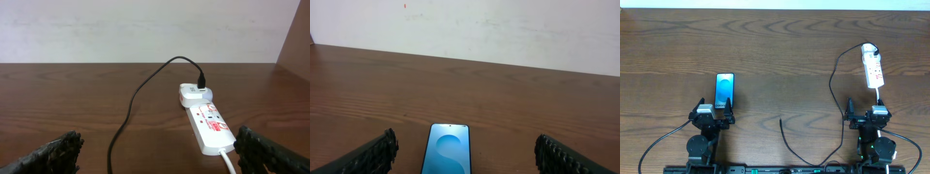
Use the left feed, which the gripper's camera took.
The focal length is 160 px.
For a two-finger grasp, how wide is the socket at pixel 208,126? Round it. 7 centimeters
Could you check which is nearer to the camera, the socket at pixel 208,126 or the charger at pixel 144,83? the socket
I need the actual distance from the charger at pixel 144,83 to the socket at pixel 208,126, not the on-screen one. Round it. 23 centimeters
